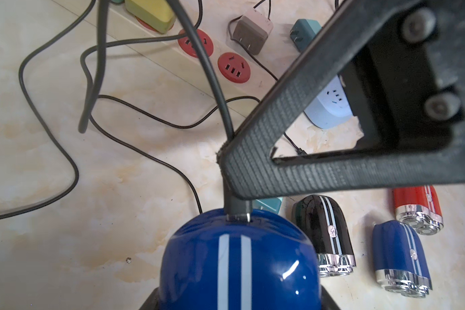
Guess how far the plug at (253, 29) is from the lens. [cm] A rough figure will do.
29
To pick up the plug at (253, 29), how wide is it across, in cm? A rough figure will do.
4
